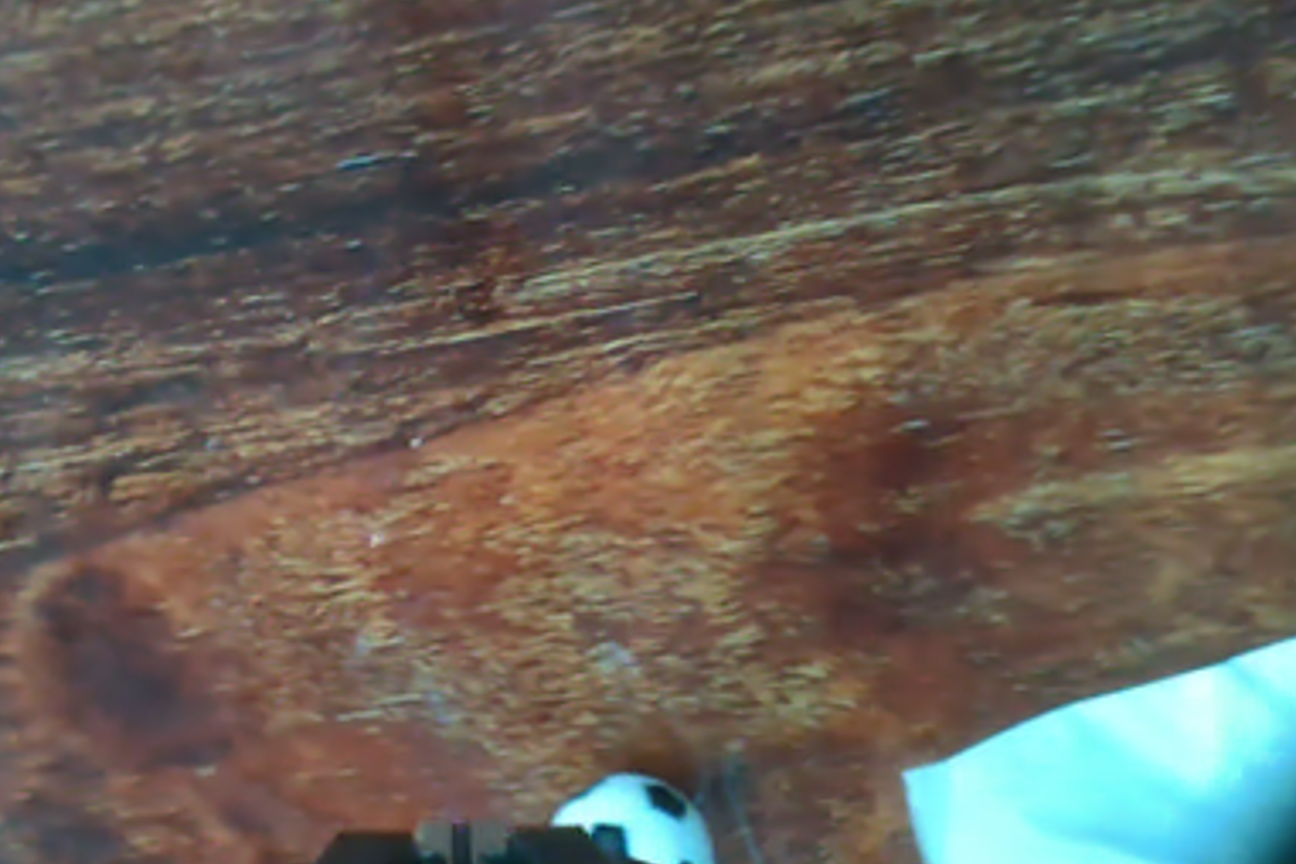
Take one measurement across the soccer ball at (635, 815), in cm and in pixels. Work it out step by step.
True span ≈ 2.9 cm
Opposite edges: (586, 793), (713, 851)
Apparent span = sqrt((713 - 586)^2 + (851 - 793)^2) = 140 px
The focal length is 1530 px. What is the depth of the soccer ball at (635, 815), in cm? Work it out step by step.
Depth = focal length * true span / apparent span = 1530 * 2.9 / 140 = 31.7 cm
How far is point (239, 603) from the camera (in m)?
0.340
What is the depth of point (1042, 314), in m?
0.341
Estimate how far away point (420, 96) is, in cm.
33.1
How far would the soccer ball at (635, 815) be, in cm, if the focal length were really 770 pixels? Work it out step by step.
Depth = focal length * true span / apparent span = 770 * 2.9 / 140 = 15.9 cm
